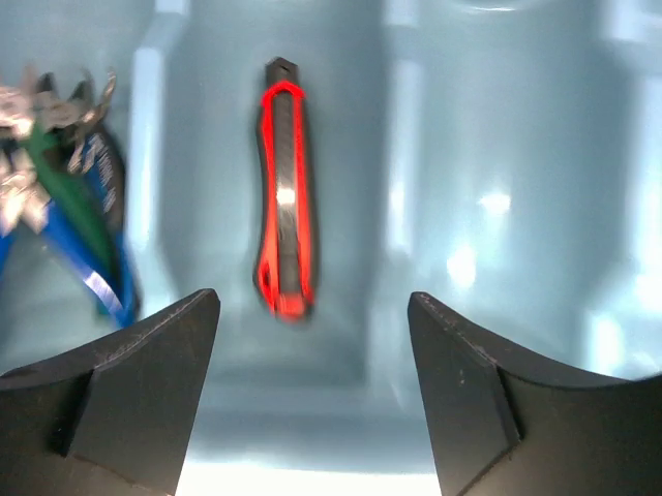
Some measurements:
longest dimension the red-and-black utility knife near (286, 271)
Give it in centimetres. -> approx. 15.3 cm
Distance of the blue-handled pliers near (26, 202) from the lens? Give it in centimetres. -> approx. 21.8 cm
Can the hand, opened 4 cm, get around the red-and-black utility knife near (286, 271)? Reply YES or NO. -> YES
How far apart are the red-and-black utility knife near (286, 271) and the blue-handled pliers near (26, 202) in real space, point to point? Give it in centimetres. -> approx. 14.6 cm
